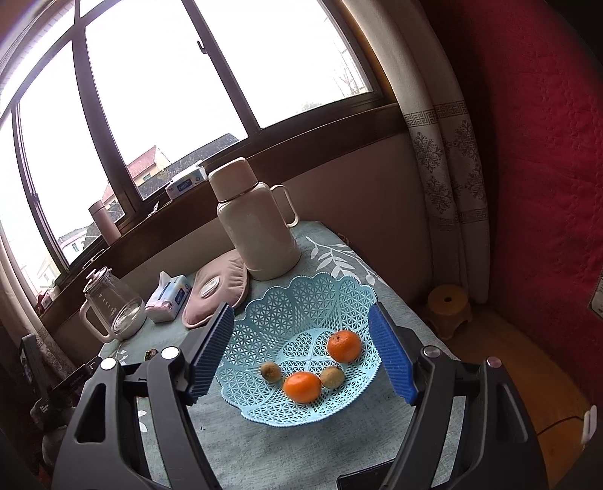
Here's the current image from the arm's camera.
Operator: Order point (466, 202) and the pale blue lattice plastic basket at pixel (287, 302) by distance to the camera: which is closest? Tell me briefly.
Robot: The pale blue lattice plastic basket at pixel (287, 302) is closest.
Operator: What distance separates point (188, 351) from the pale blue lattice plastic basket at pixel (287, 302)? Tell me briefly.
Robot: Close to 10.6 inches.
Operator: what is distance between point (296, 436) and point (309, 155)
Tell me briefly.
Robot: About 27.4 inches, straight-line.
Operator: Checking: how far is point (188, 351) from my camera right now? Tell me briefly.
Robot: Approximately 3.1 inches.
